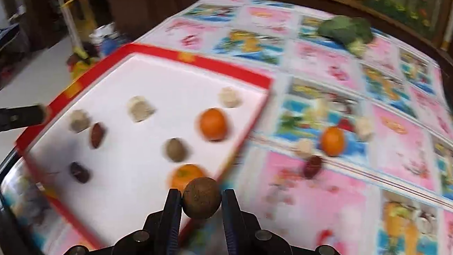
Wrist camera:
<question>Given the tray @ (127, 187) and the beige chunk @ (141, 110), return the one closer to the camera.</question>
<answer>The tray is closer.</answer>
